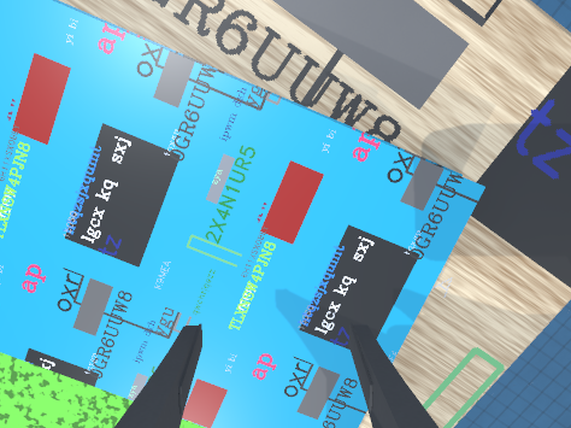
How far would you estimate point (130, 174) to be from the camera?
200 mm

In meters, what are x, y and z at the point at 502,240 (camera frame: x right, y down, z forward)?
(0.098, 0.012, 0.237)

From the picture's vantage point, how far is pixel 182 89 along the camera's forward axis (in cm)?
19.2

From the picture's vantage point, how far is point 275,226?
20.5 centimetres

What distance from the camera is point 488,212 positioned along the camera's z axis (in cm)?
23.4

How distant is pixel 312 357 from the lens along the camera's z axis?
0.720 ft

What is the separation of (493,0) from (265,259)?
0.139 metres

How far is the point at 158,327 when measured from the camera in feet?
0.709

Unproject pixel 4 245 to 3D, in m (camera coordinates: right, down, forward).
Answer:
(-0.113, 0.013, 0.207)

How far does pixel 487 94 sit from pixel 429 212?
60 millimetres

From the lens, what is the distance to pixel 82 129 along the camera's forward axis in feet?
0.643

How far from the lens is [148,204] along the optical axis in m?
0.203

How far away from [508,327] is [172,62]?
0.629 feet

